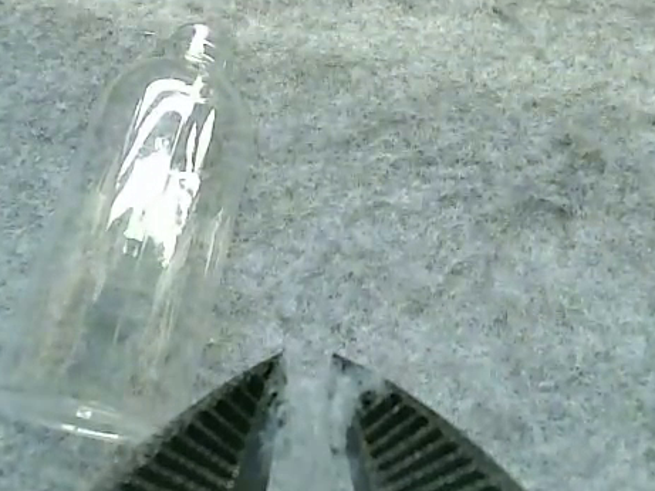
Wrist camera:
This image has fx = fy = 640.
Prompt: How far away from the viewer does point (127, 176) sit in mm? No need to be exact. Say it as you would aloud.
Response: one hundred eighty-nine millimetres

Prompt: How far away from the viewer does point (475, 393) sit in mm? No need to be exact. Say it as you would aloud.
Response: one hundred sixty-eight millimetres

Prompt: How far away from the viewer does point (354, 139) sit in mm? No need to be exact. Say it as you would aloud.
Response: two hundred millimetres

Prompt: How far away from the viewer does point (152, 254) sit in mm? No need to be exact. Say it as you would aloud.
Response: one hundred seventy-nine millimetres

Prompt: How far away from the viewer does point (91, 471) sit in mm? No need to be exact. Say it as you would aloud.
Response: one hundred fifty-three millimetres

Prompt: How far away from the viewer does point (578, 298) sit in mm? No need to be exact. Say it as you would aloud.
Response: one hundred eighty-two millimetres

